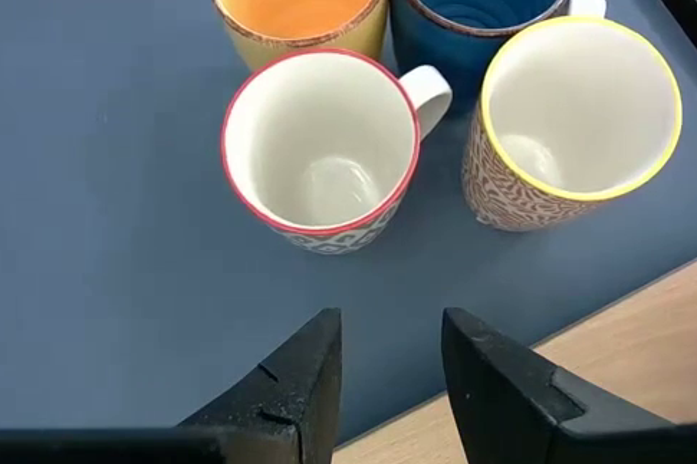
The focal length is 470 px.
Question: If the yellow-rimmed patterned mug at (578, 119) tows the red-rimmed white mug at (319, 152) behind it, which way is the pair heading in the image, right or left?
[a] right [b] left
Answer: a

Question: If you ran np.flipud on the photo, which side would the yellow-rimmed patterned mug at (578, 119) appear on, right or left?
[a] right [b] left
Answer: a

